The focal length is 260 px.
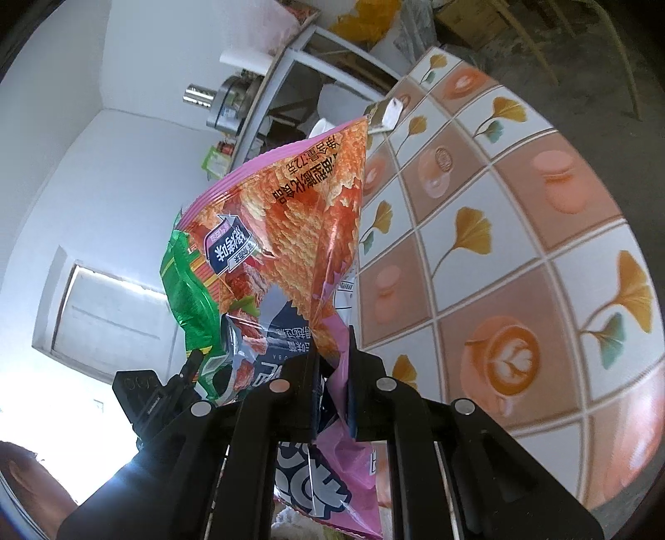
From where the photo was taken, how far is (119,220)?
63.46 inches

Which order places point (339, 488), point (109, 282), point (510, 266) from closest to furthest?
point (339, 488) → point (510, 266) → point (109, 282)

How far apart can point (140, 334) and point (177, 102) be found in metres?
2.260

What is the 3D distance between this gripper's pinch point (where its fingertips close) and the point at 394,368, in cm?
10.2

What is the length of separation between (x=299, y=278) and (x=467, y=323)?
0.389ft

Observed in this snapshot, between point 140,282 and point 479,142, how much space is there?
2.296 metres

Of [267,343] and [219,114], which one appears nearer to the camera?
[267,343]

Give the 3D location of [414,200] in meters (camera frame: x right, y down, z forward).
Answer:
(0.089, -0.078, 0.247)

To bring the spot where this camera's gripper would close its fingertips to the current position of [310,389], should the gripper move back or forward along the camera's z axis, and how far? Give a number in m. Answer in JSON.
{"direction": "back", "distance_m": 0.050}

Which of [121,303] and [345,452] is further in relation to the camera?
[121,303]

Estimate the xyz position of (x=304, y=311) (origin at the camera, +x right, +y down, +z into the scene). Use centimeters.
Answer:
(-1.1, 1.7, 11.8)

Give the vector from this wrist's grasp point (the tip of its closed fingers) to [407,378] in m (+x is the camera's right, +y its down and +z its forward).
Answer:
(0.062, 0.046, 0.057)

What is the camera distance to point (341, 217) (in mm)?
94

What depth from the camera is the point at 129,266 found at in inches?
65.52

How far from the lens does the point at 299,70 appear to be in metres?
1.417

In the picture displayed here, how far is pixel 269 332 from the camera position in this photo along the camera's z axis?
12.9 cm

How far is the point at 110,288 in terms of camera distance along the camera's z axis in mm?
1678

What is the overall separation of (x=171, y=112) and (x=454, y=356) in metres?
3.007

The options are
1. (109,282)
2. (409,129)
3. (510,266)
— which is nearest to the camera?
(510,266)

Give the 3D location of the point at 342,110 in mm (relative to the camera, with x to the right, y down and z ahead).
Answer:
(77, -925, 1221)

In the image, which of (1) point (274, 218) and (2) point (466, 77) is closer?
(1) point (274, 218)

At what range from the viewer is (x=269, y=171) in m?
0.114

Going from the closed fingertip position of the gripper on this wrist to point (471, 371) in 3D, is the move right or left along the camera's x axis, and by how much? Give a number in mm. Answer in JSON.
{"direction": "right", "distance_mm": 90}

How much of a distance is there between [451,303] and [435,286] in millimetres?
23

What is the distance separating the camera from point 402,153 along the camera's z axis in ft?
0.954

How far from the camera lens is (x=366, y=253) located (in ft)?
0.997

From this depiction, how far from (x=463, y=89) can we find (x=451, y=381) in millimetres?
300
